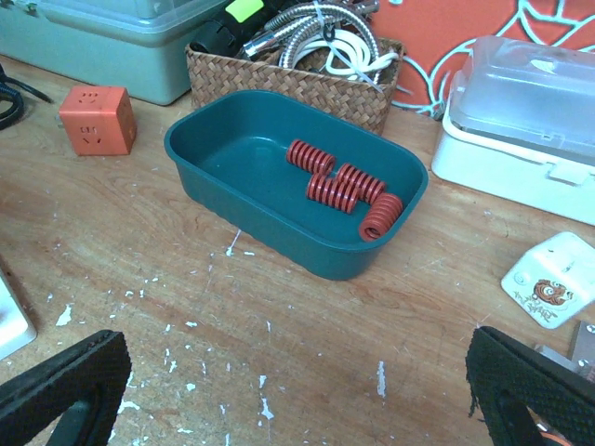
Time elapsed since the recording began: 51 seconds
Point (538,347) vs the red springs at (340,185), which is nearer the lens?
point (538,347)

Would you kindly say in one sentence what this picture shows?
The picture shows a robot gripper's view of a scuffed wooden tabletop with a teal tray of reddish coils, surrounded by storage containers and small household items.

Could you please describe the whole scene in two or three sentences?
A teal tray holding several reddish-brown coils sits on a worn wooden surface with chipped white marks. Around it are an orange cube with socket-like slots, a woven basket of cables and hoses, and some plastic boxes with clear lids. Two dark gripper fingers reach in from the lower corners.

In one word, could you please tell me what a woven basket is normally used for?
Storage

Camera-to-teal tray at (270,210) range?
29.8 cm

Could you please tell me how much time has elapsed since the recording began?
51 seconds

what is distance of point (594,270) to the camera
29.0 cm

